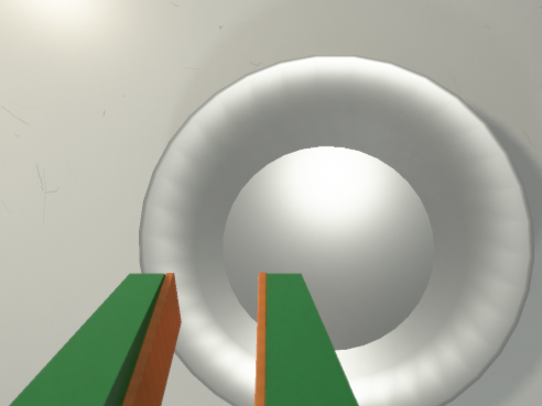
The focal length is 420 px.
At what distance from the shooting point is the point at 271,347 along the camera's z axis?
0.059 m

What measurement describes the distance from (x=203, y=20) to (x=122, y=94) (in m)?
0.070

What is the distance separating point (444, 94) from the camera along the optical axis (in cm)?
23.2

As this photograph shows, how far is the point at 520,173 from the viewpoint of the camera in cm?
25.2

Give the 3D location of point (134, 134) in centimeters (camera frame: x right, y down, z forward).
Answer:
(-9.0, -4.5, 28.4)

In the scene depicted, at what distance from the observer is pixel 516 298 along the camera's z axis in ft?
0.787

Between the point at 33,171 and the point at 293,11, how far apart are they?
0.674ft

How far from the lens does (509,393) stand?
0.268m

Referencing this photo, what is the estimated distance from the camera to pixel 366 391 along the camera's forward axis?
268 mm

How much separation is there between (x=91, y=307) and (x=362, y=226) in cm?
20.3

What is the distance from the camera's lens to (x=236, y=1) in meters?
0.264

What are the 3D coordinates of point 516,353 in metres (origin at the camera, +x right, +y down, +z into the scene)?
(0.158, 0.098, 0.265)

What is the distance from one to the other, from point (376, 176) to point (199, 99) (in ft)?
0.400

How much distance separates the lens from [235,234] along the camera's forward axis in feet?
0.913

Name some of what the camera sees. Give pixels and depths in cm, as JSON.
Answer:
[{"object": "plate", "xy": [350, 218], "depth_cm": 26.6}]
